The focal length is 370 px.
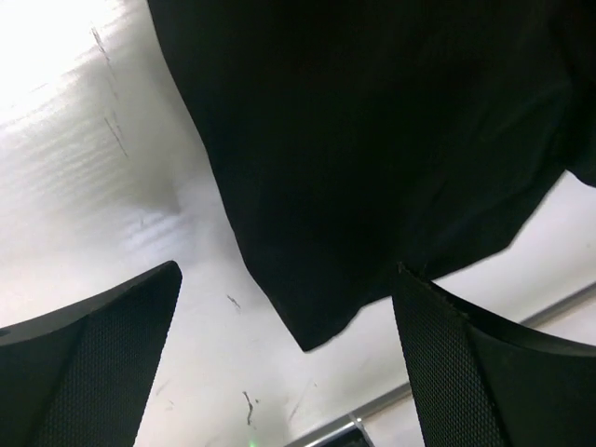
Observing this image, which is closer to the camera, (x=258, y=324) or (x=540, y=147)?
(x=540, y=147)

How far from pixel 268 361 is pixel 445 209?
0.144 meters

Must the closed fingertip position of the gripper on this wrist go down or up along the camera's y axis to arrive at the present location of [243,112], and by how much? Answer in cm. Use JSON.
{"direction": "up", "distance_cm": 6.0}

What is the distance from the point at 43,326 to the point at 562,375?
3.97 inches

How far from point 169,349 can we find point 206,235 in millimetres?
78

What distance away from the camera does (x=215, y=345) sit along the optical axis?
216 mm

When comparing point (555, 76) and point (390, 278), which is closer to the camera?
point (555, 76)

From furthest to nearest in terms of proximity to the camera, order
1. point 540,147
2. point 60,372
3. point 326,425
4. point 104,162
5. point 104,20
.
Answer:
point 326,425 > point 540,147 > point 104,162 > point 104,20 > point 60,372

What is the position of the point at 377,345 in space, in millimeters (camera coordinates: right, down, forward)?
(57, 85, 262)

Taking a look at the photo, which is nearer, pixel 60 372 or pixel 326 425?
pixel 60 372

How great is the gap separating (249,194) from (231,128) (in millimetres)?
30

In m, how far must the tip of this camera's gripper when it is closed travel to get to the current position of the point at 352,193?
0.047

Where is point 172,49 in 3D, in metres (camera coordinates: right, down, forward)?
(-0.043, -0.061, 0.125)

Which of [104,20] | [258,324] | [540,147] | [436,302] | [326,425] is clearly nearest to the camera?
[436,302]

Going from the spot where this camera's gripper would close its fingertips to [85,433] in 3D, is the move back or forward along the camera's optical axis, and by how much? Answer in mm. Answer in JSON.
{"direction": "back", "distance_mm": 63}

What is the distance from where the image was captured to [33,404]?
69mm

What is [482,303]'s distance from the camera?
0.273 metres

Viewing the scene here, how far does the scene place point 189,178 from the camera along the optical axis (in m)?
0.159

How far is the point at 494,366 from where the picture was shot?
0.236ft

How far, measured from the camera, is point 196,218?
170 millimetres

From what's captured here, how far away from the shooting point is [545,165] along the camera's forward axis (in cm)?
19.4

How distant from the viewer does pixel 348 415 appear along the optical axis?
30.0 cm

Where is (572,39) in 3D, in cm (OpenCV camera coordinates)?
(11.4, -7.8, 15.1)

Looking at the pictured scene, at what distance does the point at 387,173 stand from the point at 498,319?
3.47 inches

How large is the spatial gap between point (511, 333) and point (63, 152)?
0.520 feet

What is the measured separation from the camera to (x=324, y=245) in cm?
17.9

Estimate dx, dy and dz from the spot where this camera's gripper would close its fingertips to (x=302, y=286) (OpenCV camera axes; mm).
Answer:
(8, 14, 39)
